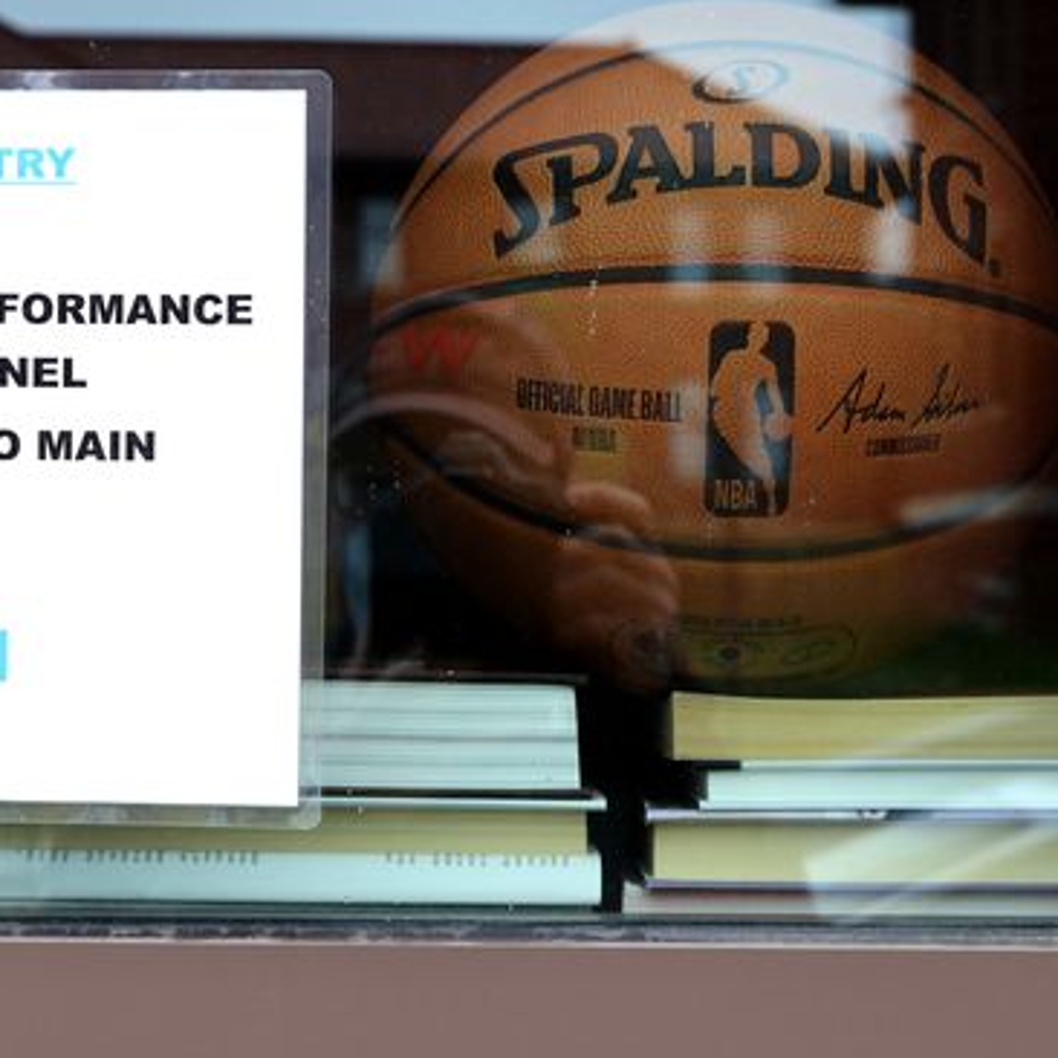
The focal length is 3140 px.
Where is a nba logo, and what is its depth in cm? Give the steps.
Pixel: (750, 417)
Edges: (747, 515), (750, 322)
Span in pixels = √((750 - 747)² + (515 - 322)²) = 193 px
True span ≈ 6.2 cm
Distance = focal length × true span / span in pixels = 3140 × 6.2 / 193 = 100.9 cm
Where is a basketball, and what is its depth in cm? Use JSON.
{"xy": [727, 348], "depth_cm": 100.3}
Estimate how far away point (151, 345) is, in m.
0.993
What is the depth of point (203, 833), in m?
1.014
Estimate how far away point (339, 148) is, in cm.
102.5
